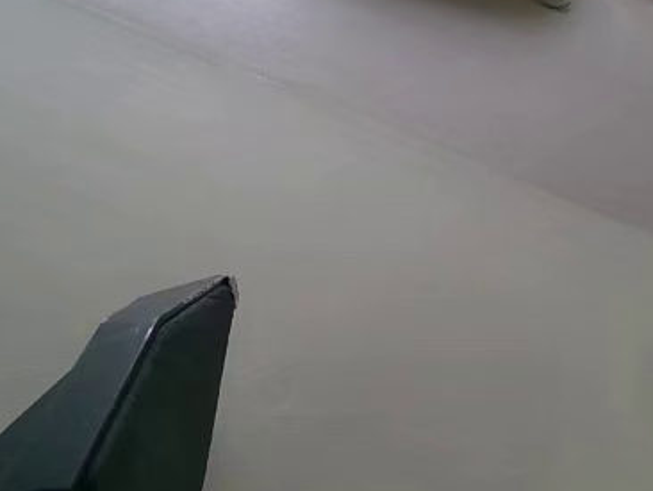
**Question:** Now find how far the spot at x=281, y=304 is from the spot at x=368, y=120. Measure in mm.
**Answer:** 60 millimeters

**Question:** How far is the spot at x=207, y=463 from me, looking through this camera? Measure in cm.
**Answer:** 8.8 centimeters

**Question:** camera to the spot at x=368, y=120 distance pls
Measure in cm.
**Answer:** 15.6 centimeters

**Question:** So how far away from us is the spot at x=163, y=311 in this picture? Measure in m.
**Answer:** 0.078 meters

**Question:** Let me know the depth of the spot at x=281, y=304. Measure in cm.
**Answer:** 11.2 centimeters

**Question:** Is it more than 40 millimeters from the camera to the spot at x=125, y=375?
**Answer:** yes

